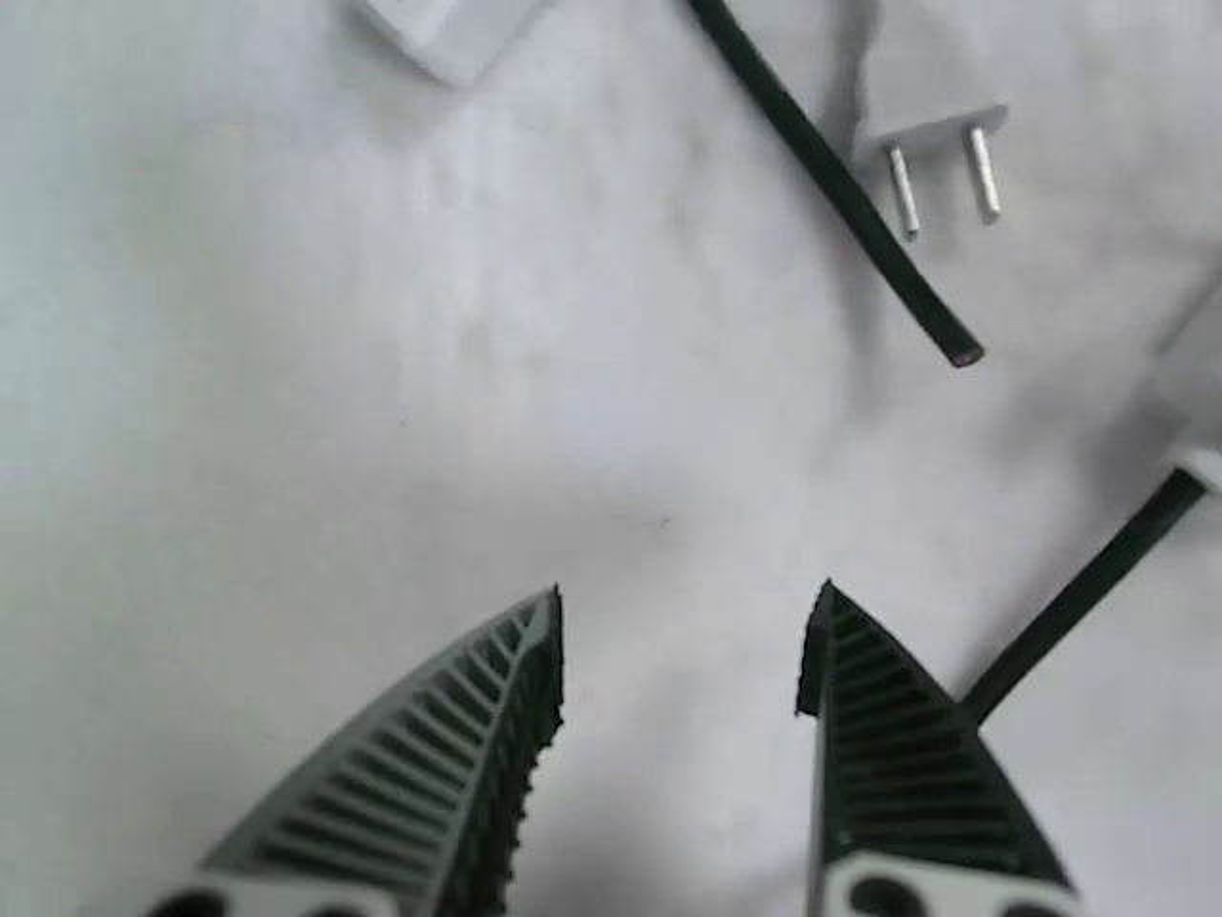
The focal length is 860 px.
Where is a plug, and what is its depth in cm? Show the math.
Pixel: (930, 104)
Endpoints: (864, 115), (1001, 125)
Size in the image = √((1001 − 864)² + (125 − 115)²) = 137 px
Actual size ≈ 2.2 cm
Distance = focal length × actual size ÷ size in the image = 860 × 2.2 ÷ 137 = 13.8 cm
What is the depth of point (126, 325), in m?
0.168
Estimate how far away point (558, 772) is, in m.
0.159
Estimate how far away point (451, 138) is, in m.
0.154
